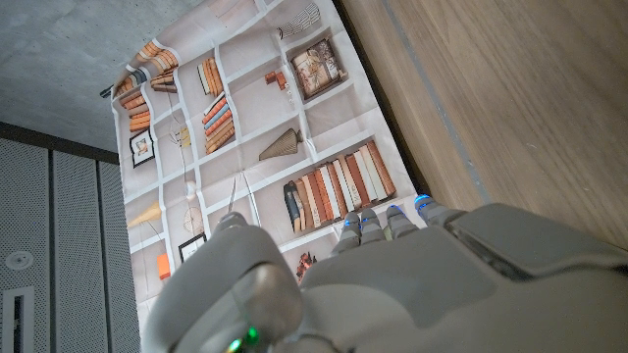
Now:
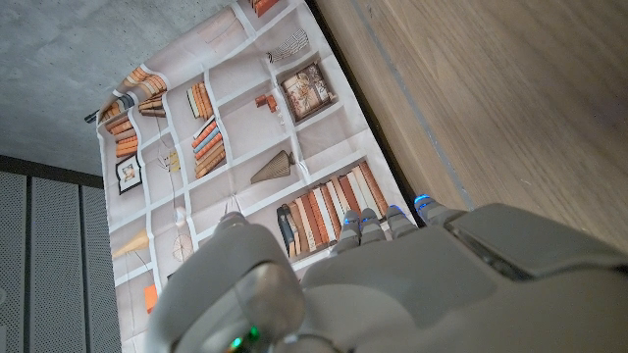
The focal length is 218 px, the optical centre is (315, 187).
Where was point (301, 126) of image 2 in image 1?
[310, 105]
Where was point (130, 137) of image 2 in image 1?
[144, 112]
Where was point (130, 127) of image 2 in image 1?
[143, 103]
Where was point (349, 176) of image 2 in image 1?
[356, 155]
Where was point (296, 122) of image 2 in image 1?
[305, 99]
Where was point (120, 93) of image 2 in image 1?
[133, 68]
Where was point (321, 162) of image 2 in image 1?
[328, 140]
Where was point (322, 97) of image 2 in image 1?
[332, 75]
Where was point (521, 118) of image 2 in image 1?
[530, 78]
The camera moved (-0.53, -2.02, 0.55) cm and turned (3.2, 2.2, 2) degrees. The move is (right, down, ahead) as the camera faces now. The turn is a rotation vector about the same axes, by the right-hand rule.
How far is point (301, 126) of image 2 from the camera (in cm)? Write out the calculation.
In image 1: (310, 105)
Lens distortion: small, but non-square pixels can throw off triangulation
Depth by eye ≈ 59.8 cm
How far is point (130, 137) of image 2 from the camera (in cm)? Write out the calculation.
In image 1: (144, 112)
Lens distortion: small, but non-square pixels can throw off triangulation
Depth by eye ≈ 74.1 cm
